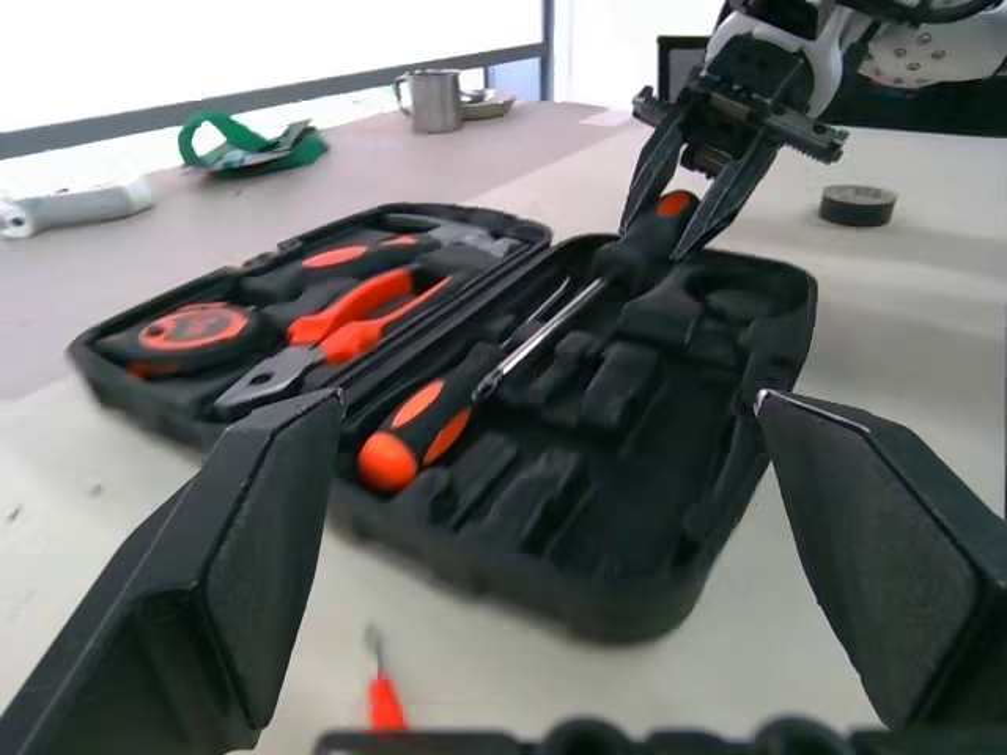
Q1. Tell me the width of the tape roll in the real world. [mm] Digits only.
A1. 49

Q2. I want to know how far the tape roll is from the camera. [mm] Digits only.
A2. 444

